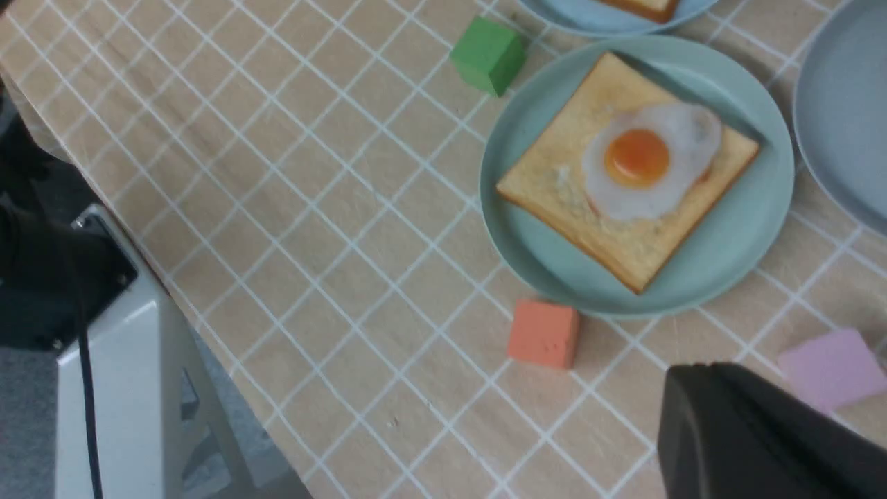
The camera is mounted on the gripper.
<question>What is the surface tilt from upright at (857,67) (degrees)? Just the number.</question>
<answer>81</answer>
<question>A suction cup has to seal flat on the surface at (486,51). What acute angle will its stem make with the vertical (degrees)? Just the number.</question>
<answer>0</answer>
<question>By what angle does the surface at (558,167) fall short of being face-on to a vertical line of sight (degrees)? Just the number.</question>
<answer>3</answer>
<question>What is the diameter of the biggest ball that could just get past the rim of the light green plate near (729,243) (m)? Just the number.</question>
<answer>0.178</answer>
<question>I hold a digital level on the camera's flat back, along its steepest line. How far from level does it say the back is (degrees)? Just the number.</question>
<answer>24</answer>
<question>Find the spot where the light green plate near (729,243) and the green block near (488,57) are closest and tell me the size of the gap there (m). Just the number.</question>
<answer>0.014</answer>
